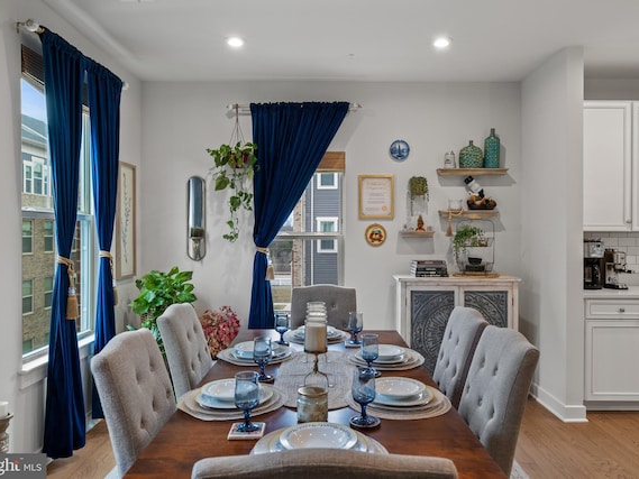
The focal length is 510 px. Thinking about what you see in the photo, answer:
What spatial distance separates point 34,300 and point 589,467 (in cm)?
338

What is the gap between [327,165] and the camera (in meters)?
4.53

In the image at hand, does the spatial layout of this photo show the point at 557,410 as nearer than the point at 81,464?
No

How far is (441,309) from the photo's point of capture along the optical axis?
4132 millimetres

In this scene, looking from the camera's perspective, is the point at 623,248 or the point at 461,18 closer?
the point at 461,18

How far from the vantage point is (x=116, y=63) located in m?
4.03

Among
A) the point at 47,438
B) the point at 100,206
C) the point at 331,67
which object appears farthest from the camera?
the point at 331,67

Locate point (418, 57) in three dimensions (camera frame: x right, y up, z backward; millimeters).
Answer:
(764, 1406, -3910)

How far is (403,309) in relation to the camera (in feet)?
13.6

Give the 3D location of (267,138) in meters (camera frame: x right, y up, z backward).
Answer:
(-0.45, 0.89, -4.45)

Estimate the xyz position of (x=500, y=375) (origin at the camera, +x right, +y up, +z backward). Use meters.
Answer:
(0.61, -0.46, -1.71)

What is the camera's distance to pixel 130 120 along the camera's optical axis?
4324mm

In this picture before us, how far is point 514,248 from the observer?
4538 millimetres

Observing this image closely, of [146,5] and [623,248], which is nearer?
[146,5]

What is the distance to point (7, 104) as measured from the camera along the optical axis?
2.61 m

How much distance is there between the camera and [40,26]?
2.78 meters

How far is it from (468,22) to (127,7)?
2.11 m

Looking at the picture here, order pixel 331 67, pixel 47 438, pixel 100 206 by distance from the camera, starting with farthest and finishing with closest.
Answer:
pixel 331 67
pixel 100 206
pixel 47 438

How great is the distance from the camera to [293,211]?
4680 millimetres

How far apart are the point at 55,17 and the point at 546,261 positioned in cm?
381

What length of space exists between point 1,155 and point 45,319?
3.48ft

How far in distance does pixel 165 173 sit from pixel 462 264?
2756 mm

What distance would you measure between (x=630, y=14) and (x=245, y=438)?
3343 millimetres
